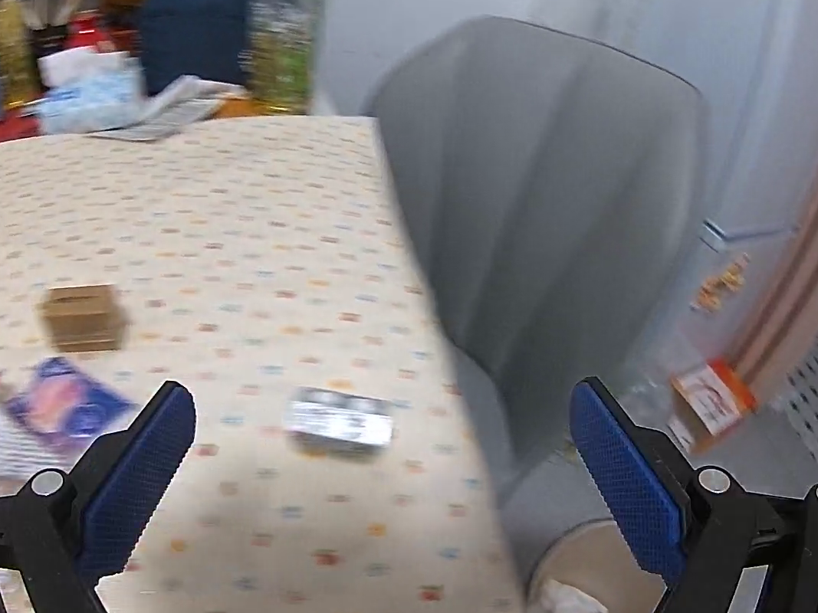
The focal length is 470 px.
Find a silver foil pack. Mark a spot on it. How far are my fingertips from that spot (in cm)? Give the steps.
Where the fingertips would meet: at (378, 375), depth ≈ 13.1 cm
Silver foil pack: at (340, 421), depth ≈ 19.9 cm
Forward = object depth − fingertip depth = 19.9 − 13.1 = 6.8 cm
Right of the fingertips ≈ -1.7 cm
Down from the fingertips ≈ 4.0 cm
Straight-line distance = √(forward² + right² + down²) = √(6.8² + (-1.7)² + 4.0²) = 8.1 cm
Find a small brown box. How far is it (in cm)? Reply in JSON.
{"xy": [82, 317], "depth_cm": 23.0}
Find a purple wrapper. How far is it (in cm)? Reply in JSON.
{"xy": [66, 401], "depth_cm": 19.1}
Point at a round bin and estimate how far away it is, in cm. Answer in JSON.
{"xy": [598, 551], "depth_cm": 50.3}
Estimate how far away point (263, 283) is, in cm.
31.4
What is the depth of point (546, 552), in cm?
44.6
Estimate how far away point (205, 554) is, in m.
0.163
